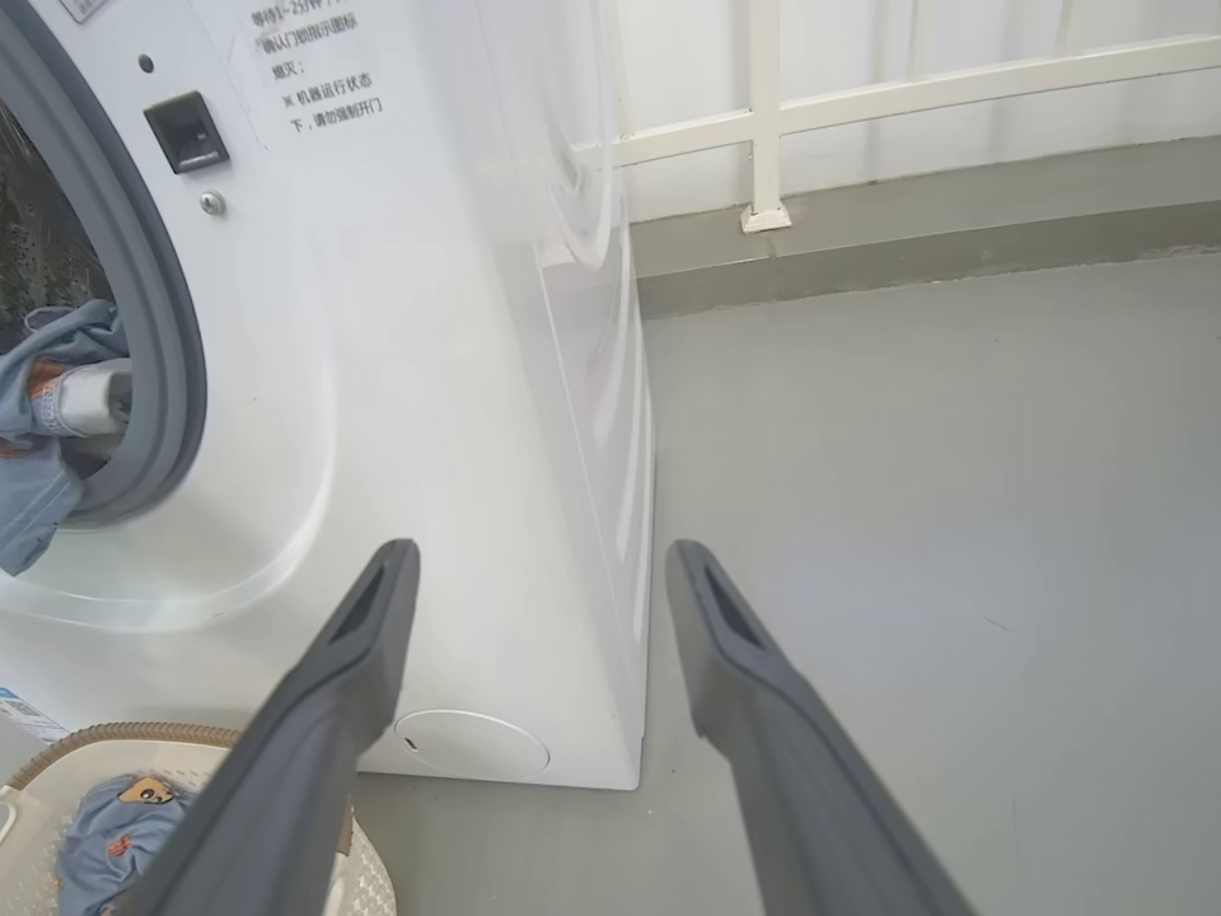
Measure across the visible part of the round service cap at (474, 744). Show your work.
Real span ≈ 9.7 cm
Endpoints: (404, 741), (546, 748)
Apparent span = √((546 - 404)² + (748 - 741)²) = 142 px
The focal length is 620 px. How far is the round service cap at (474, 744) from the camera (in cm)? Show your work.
Depth = focal length · real span / apparent span = 620 · 9.7 / 142 = 42.4 cm
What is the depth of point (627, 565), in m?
0.421
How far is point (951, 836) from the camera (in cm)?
37.3
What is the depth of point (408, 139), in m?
0.174
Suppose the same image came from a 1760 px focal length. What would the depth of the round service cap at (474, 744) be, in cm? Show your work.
Depth = focal length · real span / apparent span = 1760 · 9.7 / 142 = 120.2 cm
